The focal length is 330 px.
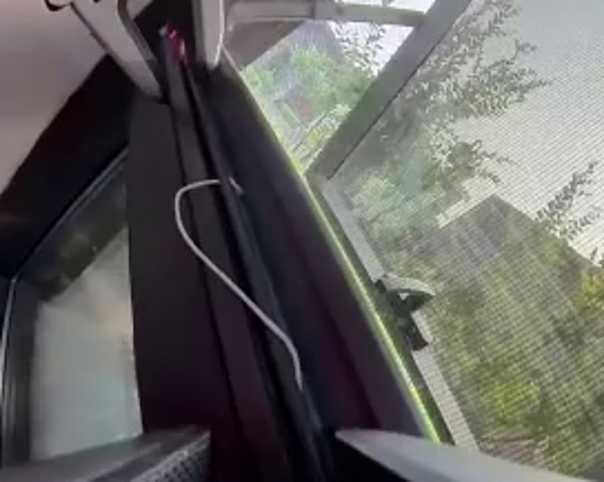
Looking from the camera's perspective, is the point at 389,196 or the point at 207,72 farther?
the point at 389,196

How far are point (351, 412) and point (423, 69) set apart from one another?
0.585 meters

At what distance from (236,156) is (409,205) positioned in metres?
0.419

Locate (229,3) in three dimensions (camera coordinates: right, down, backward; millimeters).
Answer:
(-87, -309, -386)

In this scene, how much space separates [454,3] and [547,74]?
209 millimetres

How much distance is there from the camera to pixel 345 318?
0.360ft

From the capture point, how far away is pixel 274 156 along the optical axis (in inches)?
5.67

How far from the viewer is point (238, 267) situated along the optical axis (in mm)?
127

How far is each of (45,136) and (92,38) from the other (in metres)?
0.179

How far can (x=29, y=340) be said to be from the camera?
580 millimetres

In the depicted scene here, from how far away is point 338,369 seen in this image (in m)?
0.105

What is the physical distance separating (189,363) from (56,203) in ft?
1.960

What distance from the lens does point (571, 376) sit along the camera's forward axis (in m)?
0.311

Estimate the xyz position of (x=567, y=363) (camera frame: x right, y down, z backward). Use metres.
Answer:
(0.301, 0.131, -0.319)

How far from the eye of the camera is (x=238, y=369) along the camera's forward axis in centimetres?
11.2

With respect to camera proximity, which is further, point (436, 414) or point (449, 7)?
point (449, 7)

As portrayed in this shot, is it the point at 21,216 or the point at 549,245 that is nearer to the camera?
the point at 549,245

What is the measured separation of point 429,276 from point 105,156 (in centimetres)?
55.3

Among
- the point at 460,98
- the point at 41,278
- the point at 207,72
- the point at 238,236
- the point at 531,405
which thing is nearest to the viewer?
the point at 238,236

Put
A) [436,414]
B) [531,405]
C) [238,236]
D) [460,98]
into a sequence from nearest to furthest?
1. [238,236]
2. [531,405]
3. [436,414]
4. [460,98]

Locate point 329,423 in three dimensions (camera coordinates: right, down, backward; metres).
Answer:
(0.010, 0.058, -0.099)

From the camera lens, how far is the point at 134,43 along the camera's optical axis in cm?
19.9

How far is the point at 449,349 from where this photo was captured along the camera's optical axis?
0.420 meters
